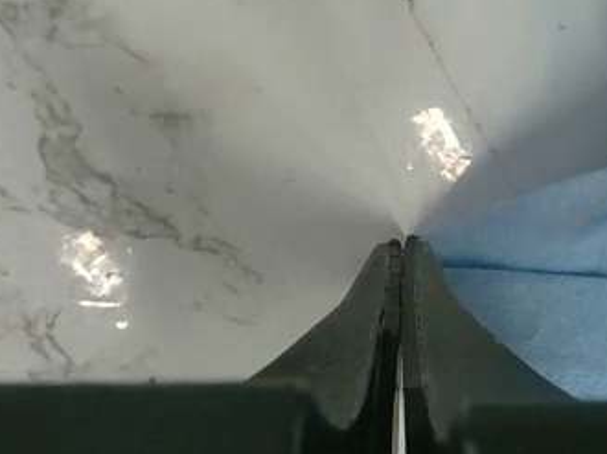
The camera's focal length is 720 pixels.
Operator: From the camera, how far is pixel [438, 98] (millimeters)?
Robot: 146 millimeters
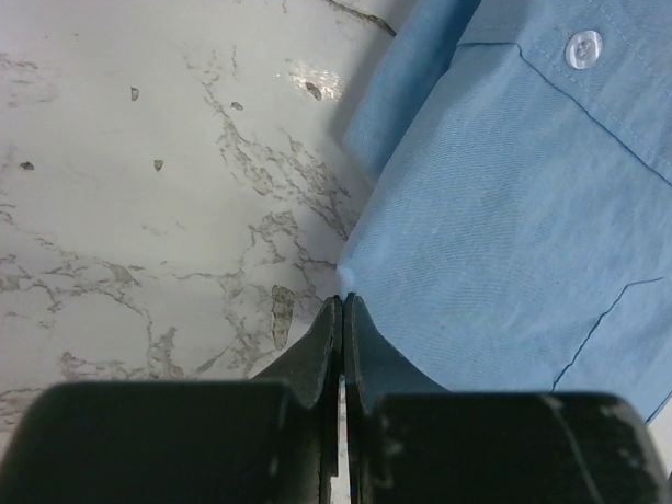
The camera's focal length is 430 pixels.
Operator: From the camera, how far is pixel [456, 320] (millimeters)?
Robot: 176 millimeters
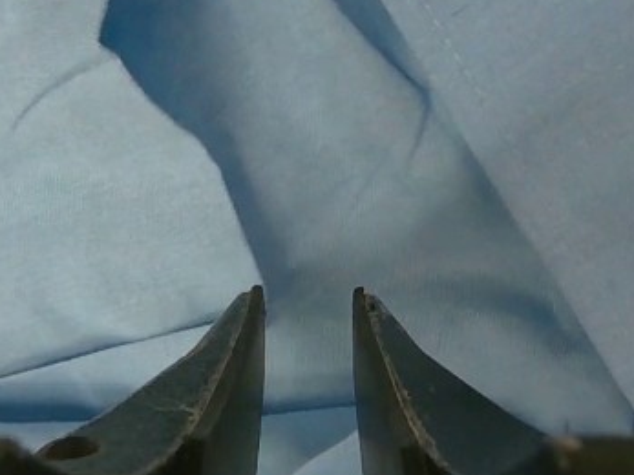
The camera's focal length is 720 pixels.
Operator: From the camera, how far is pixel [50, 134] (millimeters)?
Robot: 154 millimeters
